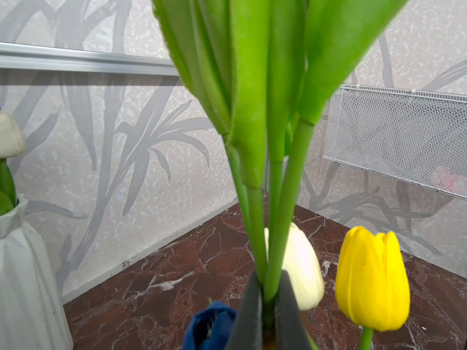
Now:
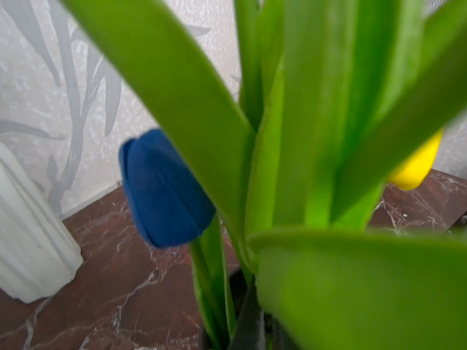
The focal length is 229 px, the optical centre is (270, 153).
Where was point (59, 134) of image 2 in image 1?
[82, 214]
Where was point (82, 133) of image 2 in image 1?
[102, 212]
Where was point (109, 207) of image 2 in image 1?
[111, 294]
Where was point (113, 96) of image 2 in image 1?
[138, 179]
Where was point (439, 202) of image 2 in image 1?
[459, 313]
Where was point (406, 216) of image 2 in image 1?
[425, 329]
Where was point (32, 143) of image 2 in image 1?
[56, 222]
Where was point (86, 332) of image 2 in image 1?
out of view
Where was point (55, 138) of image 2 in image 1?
[78, 217]
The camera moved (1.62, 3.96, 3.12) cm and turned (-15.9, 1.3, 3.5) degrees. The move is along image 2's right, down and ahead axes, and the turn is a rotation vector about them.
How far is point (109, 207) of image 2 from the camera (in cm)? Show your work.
In image 1: (111, 294)
Lens distortion: small, but non-square pixels can throw off triangulation
Estimated depth ~ 43.9 cm
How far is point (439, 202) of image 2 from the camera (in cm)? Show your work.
In image 1: (459, 313)
Lens distortion: small, but non-square pixels can throw off triangulation
Estimated depth ~ 48.2 cm
